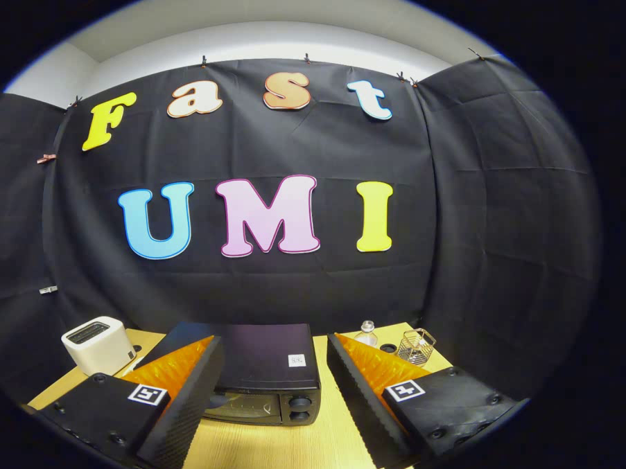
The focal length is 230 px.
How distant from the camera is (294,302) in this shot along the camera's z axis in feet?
2.824

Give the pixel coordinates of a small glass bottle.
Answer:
[367, 332]

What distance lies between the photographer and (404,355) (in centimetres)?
52.6

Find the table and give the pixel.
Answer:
(272, 453)

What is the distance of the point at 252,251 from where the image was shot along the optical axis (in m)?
0.809

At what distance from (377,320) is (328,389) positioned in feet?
1.959

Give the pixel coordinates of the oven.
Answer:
(265,377)

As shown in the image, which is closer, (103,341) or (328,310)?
(103,341)

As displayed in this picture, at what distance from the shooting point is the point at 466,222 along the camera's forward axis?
0.888m

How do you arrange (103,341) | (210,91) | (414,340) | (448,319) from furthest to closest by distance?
(448,319) → (210,91) → (414,340) → (103,341)

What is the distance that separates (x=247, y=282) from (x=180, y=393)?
2.571 feet

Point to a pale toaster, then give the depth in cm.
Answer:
[98,344], 31.0 cm

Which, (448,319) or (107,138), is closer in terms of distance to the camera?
(107,138)

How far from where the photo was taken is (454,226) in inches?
36.79

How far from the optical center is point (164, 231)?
2.362 feet

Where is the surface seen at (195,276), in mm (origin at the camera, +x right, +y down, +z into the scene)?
(-438, 178, 757)

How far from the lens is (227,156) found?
76.9 cm

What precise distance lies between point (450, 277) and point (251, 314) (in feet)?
3.064

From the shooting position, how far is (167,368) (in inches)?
3.11

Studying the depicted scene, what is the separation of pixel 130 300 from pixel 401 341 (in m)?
1.045

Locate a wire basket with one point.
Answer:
(415, 346)

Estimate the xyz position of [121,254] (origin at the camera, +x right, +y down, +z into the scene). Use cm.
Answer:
(-75.3, 8.1, 66.6)
